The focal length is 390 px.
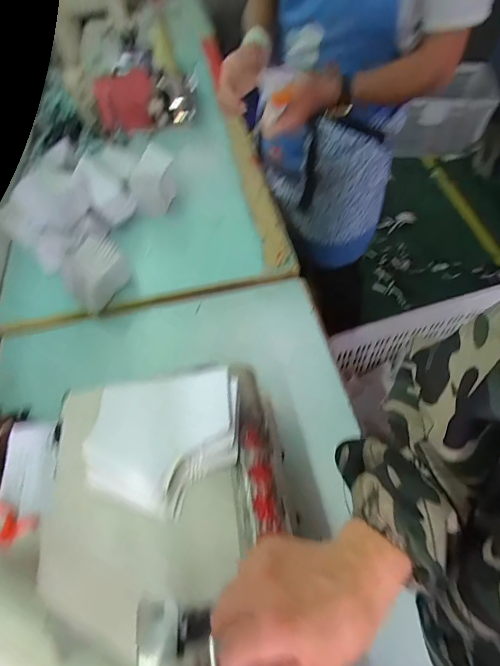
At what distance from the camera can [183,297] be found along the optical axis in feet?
2.179

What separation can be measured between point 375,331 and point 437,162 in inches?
73.14

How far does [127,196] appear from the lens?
764 millimetres

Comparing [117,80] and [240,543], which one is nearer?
[240,543]

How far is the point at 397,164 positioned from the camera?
2181 millimetres

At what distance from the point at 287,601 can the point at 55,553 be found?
214 millimetres

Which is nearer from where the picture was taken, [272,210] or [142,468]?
[142,468]

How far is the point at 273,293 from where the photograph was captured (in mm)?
655

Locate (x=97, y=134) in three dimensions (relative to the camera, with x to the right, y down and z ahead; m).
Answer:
(-0.389, -0.506, 0.968)

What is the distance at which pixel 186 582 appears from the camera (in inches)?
12.97

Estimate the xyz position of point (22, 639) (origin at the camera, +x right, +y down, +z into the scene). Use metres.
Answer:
(-0.133, 0.179, 0.228)

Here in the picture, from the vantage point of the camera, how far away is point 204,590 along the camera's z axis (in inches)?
12.83

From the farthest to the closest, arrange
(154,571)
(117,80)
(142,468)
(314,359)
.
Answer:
1. (117,80)
2. (314,359)
3. (142,468)
4. (154,571)

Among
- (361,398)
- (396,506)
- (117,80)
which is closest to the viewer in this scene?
(396,506)

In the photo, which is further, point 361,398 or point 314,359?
point 361,398

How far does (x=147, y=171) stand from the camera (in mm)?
768

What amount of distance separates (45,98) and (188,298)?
96.8cm

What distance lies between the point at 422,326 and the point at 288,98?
0.798 metres

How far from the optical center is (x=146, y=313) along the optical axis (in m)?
0.663

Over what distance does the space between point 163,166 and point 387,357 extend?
2.883 ft

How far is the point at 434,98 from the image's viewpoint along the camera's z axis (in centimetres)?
213.9

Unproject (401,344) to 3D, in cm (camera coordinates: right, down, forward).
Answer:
(47.4, 3.5, 121.9)

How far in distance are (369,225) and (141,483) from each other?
0.770 m
